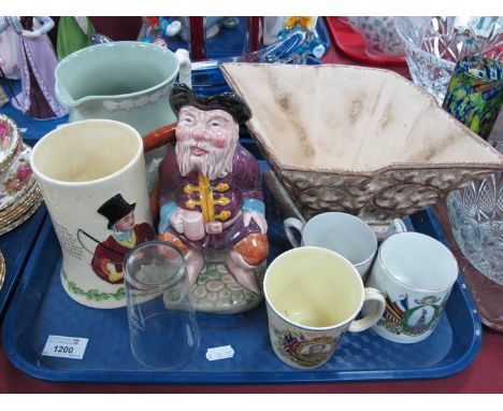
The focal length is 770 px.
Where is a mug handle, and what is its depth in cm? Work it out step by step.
Position in the image: (372, 315)
Opposite edges: (359, 331), (379, 292)
Apparent span = √((379 - 359)² + (331 - 292)²) = 44 px
Actual span ≈ 4.1 cm
Distance = focal length × actual span / apparent span = 770 × 4.1 / 44 = 71.7 cm
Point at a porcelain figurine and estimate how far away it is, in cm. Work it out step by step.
Position in the image: (213, 197)
Opposite edges: (187, 87), (230, 311)
Apparent span = √((230 - 187)² + (311 - 87)²) = 228 px
Actual span ≈ 21.1 cm
Distance = focal length × actual span / apparent span = 770 × 21.1 / 228 = 71.3 cm
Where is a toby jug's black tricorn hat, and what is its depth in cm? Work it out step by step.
Position in the image: (210, 102)
Opposite edges: (170, 95), (250, 111)
Apparent span = √((250 - 170)² + (111 - 95)²) = 82 px
Actual span ≈ 7.3 cm
Distance = focal length × actual span / apparent span = 770 × 7.3 / 82 = 68.5 cm
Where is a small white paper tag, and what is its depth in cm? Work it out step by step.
Position in the image: (65, 346)
Opposite edges: (44, 346), (85, 346)
Apparent span = 85 - 44 = 41 px
Actual span ≈ 3.9 cm
Distance = focal length × actual span / apparent span = 770 × 3.9 / 41 = 73.2 cm
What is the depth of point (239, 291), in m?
0.744
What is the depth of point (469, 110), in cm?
82.1
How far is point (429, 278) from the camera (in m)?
0.758
